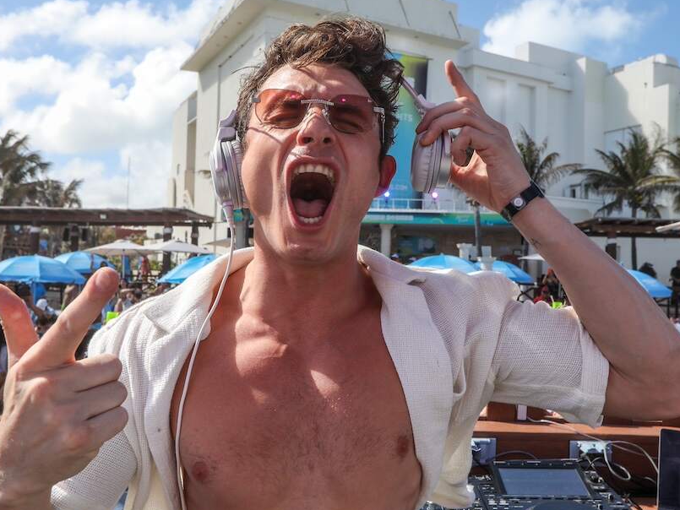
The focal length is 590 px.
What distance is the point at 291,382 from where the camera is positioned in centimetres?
165

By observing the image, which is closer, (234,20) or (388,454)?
(388,454)

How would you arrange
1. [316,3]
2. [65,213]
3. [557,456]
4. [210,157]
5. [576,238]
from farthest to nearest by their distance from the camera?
[316,3] → [65,213] → [557,456] → [210,157] → [576,238]

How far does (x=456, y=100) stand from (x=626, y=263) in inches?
1498

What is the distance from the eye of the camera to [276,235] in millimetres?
1637

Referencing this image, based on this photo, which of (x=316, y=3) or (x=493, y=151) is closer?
(x=493, y=151)

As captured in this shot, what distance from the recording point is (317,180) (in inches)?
70.2

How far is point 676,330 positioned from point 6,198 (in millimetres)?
41396

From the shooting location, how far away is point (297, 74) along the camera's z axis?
1778 mm

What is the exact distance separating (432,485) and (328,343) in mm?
487

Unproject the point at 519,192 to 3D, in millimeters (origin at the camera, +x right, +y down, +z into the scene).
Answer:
(473, -166, 1545)

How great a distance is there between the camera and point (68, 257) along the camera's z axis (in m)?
18.2

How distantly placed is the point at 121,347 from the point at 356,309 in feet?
2.24

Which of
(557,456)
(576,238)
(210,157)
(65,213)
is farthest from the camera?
(65,213)

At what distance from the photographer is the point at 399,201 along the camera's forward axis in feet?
108

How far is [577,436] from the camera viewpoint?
9.20 ft

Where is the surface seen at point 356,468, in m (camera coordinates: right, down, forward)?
(0.05, 0.57, 1.55)

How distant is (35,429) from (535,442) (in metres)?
2.38

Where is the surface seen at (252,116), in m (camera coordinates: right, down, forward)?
(-0.27, -0.43, 1.81)

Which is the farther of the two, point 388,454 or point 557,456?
point 557,456

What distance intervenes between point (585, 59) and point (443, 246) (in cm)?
2077

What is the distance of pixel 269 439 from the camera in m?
1.57

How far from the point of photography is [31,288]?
13.6 m
